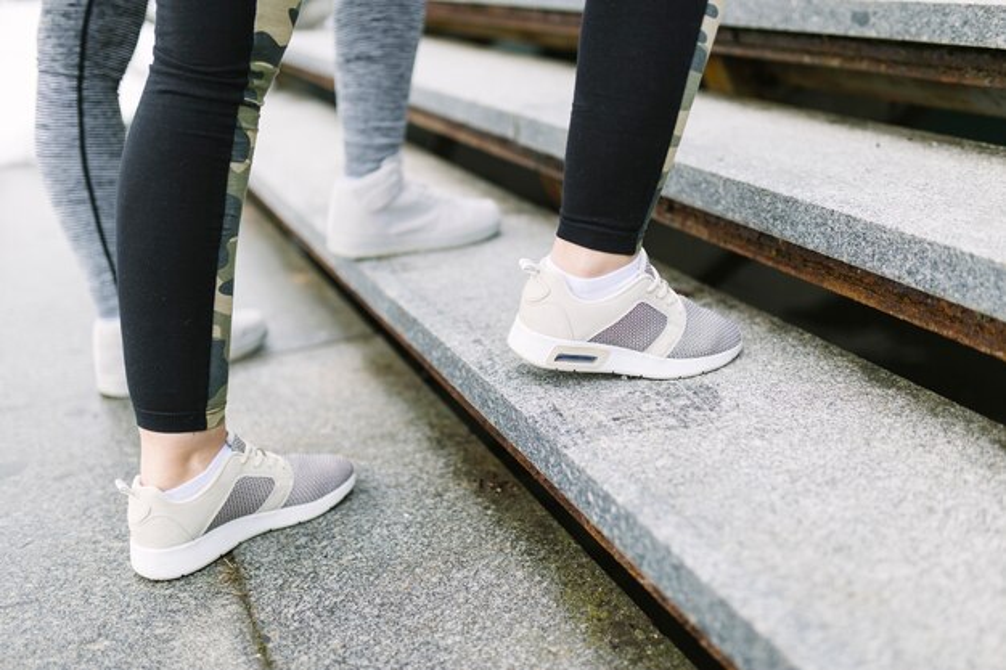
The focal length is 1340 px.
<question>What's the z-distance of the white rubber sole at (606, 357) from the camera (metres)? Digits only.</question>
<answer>1.47</answer>
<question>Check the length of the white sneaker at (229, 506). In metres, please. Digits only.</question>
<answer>0.26</answer>
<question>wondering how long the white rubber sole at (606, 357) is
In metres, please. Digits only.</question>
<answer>0.25</answer>
